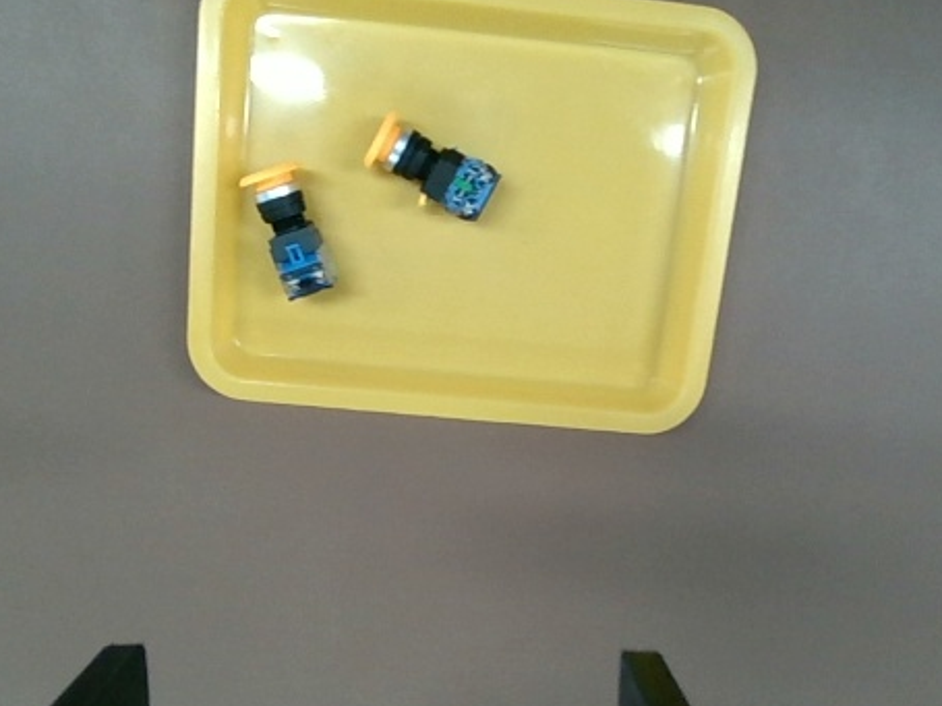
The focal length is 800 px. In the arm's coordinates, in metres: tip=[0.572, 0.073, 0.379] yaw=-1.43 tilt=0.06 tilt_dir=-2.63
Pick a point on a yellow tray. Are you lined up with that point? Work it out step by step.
Yellow tray: pixel (560, 309)
Going straight down, the gripper lands at: (409, 364)
Gap right in the image: about 0.102 m
Gap up in the image: about 0.036 m
Image right, in the arm's axes = (cos(yaw), sin(yaw)) = (cos(-1.43), sin(-1.43)) = (0.140, -0.990)
Image up, in the arm's axes = (-sin(yaw), cos(yaw)) = (0.990, 0.140)
Move = gap right * image right + gap up * image up = 0.102 * (0.140, -0.990) + 0.036 * (0.990, 0.140) = (0.050, -0.096) m
Target = tip + move = (0.572, 0.073) + (0.050, -0.096) = (0.622, -0.023) m
Distance to move = sqrt(0.050^2 + (-0.096)^2) = 0.108 m
Lined up (within 0.02 m)? 0.108 >= 0.02, so no
